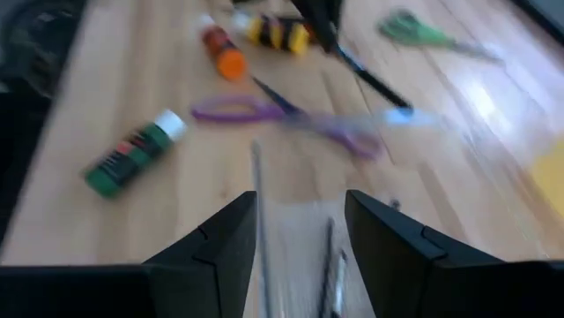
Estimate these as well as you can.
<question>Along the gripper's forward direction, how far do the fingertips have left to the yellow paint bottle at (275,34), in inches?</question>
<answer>12.4in</answer>
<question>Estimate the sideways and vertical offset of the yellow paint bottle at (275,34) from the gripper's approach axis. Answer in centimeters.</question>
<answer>Left 1.9cm, up 7.4cm</answer>
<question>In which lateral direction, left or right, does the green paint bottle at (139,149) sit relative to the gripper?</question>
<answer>Left</answer>
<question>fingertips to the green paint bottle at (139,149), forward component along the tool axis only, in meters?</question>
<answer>0.153m</answer>
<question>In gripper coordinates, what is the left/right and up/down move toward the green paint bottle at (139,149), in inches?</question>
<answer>Left 5.5in, down 1.2in</answer>
